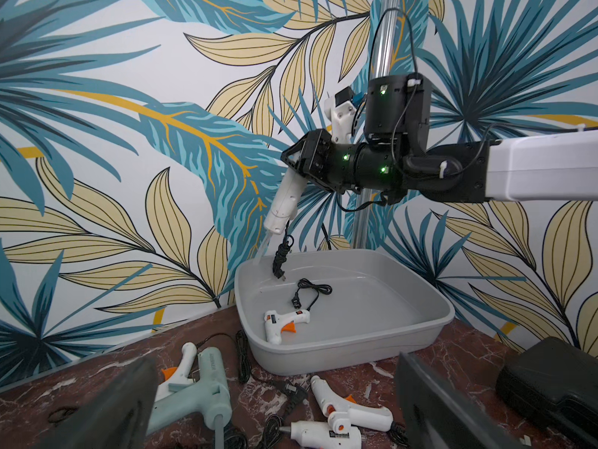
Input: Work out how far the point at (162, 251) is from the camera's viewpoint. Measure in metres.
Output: 0.538 m
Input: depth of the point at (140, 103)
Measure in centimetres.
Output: 44.4 cm
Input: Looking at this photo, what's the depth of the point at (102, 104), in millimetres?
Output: 409 mm
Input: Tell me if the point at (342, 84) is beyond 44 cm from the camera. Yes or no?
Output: yes
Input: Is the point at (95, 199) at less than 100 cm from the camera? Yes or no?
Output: yes
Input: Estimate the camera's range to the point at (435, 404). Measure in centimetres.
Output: 7.8 cm
